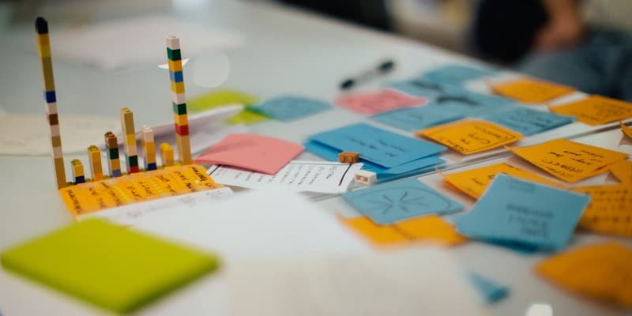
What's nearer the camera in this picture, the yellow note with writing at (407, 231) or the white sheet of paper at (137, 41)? the yellow note with writing
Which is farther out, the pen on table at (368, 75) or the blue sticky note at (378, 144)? the pen on table
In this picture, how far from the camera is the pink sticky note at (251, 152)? 27.7 inches
